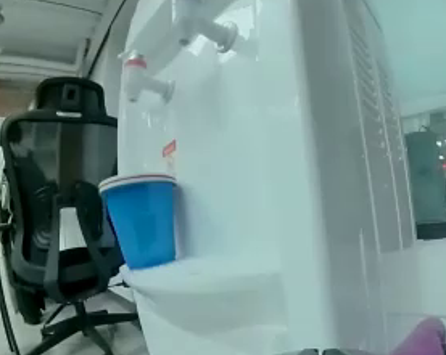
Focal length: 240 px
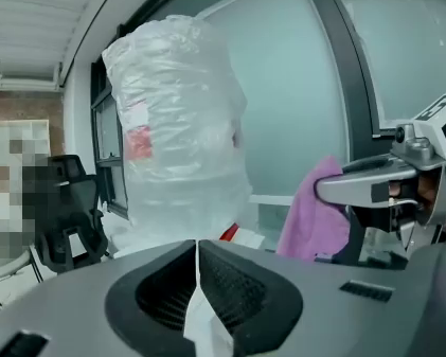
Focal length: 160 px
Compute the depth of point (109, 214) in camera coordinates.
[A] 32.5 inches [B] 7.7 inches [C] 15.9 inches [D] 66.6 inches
D
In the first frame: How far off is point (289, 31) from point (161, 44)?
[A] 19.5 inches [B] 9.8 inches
B
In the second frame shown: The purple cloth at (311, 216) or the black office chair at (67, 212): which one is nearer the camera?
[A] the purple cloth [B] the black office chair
A
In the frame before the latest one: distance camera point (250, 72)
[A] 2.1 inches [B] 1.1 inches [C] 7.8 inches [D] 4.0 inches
C
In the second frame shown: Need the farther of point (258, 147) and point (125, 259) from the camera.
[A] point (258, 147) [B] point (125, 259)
A
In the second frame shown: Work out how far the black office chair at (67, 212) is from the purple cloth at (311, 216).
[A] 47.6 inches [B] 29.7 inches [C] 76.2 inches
A
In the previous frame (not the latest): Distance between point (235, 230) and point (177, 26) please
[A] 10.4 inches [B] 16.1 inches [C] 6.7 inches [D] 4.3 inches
C
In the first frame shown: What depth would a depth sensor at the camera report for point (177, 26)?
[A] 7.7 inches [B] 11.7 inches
A
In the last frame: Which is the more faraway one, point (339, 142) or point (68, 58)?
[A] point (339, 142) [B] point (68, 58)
B
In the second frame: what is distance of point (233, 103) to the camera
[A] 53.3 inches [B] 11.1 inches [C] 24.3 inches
B
